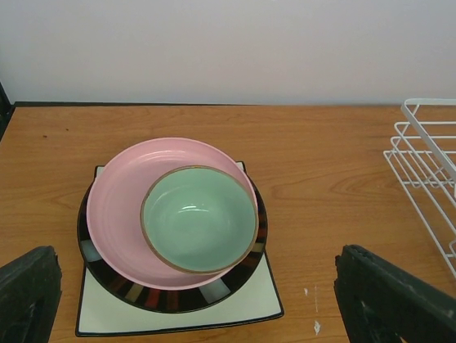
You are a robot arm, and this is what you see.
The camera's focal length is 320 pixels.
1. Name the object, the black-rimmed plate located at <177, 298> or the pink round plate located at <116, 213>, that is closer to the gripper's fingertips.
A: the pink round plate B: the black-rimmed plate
B
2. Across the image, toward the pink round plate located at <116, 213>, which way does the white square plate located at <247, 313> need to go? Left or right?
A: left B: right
A
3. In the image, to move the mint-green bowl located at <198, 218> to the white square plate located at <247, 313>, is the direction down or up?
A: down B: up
A
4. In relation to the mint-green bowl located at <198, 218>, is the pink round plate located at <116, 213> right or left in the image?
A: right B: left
B
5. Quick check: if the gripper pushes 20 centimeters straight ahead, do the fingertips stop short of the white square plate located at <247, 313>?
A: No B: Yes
A
